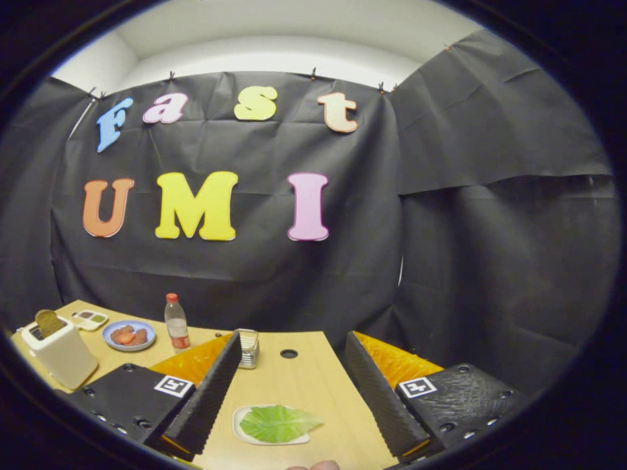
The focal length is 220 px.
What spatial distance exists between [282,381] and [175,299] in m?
0.38

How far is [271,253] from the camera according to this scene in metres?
0.85

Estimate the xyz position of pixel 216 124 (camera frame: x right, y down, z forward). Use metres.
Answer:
(-0.428, -0.577, 0.780)

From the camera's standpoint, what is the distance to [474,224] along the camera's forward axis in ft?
1.76

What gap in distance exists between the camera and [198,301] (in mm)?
774

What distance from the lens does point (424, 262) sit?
0.77 meters

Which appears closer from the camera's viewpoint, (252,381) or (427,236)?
(252,381)

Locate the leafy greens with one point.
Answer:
(279, 423)

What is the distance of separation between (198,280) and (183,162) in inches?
22.97

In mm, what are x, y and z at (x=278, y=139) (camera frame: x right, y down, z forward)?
(-146, -480, 851)

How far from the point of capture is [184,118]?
2.417 ft

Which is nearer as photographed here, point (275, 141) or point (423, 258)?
point (423, 258)

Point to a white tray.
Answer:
(236, 420)

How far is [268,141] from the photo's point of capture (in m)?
0.84

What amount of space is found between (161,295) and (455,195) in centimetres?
123.5

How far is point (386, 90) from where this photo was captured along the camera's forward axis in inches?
35.86

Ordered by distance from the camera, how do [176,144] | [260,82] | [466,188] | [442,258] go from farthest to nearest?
[260,82] > [176,144] > [442,258] > [466,188]

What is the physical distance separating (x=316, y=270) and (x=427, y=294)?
0.47m

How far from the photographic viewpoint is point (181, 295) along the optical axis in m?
0.75
